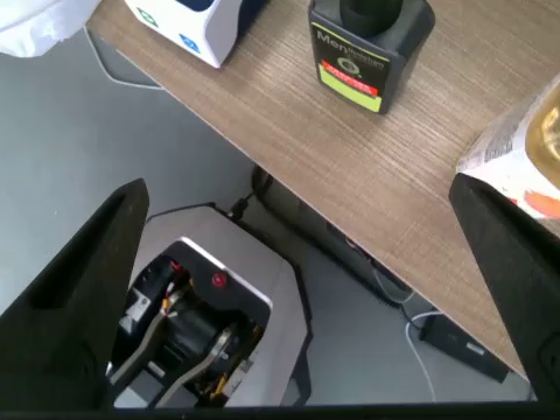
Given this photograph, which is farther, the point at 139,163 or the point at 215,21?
the point at 139,163

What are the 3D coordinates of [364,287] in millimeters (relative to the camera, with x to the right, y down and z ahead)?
(210, 194, 968)

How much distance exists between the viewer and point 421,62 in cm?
28.7

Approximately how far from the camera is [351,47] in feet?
0.685

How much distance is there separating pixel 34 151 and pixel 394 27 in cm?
129.3

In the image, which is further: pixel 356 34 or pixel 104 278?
pixel 356 34

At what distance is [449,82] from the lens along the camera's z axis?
282 mm

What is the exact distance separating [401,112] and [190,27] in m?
0.166

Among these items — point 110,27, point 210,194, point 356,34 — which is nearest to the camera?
point 356,34

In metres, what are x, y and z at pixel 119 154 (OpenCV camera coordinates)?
(-0.476, -0.165, 1.109)

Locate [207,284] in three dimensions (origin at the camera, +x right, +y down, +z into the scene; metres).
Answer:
(-0.170, 0.171, 0.878)

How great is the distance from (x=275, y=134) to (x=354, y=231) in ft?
0.319

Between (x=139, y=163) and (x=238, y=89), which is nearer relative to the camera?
(x=238, y=89)

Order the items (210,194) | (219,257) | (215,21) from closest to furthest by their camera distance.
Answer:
(215,21) < (219,257) < (210,194)

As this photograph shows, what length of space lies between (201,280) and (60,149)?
0.671 metres

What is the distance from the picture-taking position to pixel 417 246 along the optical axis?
27.8 centimetres

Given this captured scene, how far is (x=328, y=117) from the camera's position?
0.296 m

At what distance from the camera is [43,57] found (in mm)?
1206

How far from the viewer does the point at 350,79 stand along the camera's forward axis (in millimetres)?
251

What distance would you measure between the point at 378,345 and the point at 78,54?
1.235m

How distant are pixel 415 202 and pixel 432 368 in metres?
0.803

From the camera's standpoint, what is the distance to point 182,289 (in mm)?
908

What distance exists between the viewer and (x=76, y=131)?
1151 mm
